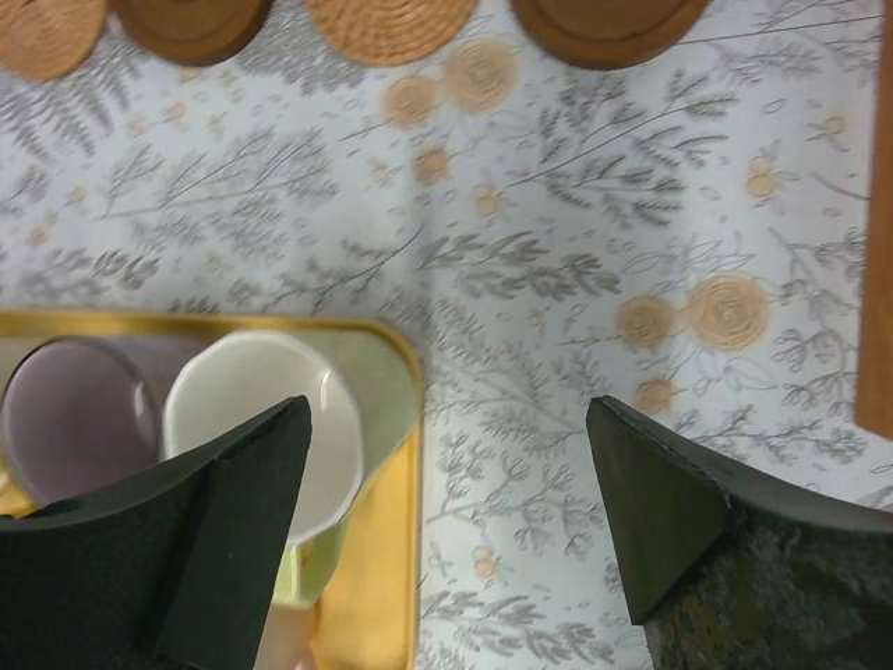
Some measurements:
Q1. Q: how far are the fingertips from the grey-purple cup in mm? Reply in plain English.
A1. I estimate 247 mm.

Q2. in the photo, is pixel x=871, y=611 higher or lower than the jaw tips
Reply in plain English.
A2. In the photo, pixel x=871, y=611 appears lower than the jaw tips.

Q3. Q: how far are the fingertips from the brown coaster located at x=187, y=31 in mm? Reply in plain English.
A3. I estimate 302 mm.

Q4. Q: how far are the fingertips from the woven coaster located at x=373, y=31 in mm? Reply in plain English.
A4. I estimate 246 mm.

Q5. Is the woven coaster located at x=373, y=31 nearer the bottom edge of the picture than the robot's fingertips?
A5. No.

